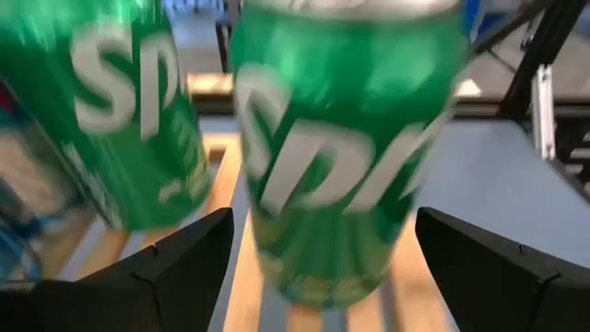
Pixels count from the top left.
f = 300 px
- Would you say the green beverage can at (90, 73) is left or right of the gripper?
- The answer is left.
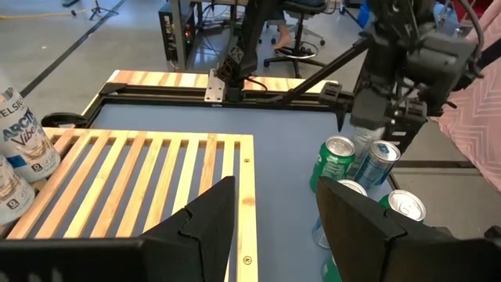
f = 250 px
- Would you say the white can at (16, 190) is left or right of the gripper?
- The answer is left.
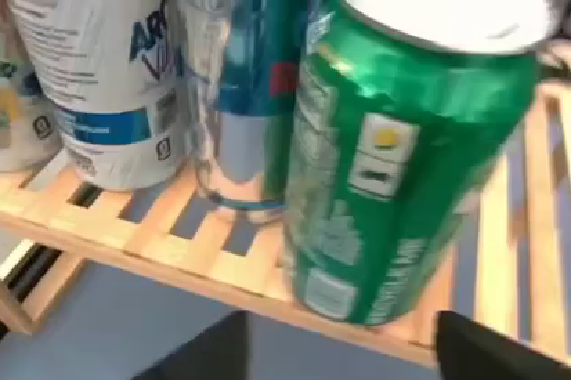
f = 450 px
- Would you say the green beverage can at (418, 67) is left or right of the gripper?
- The answer is right.
